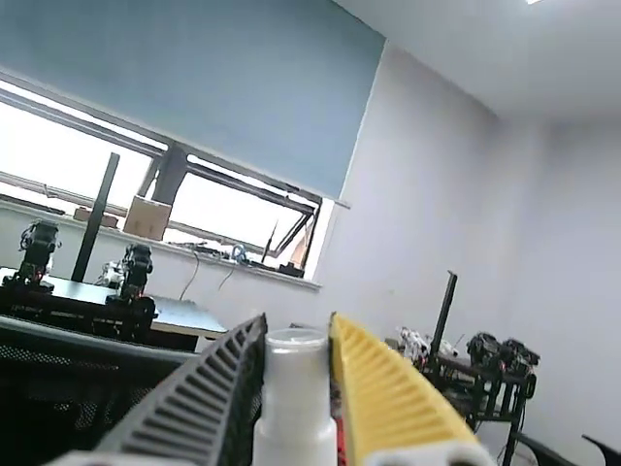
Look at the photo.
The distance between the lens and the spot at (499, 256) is 311 centimeters.
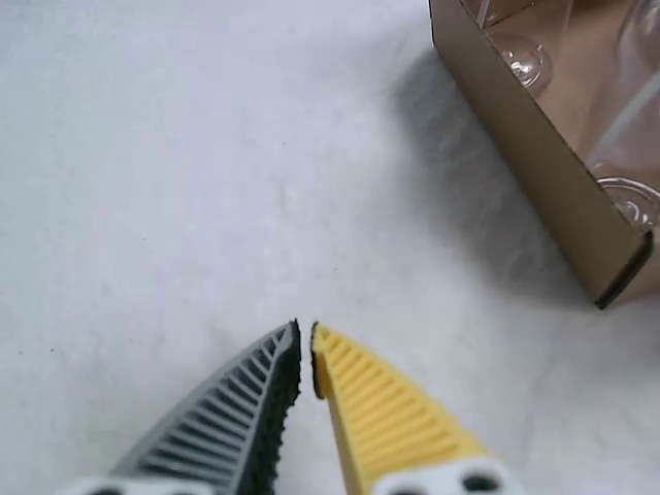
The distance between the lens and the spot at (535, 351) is 17 centimeters.
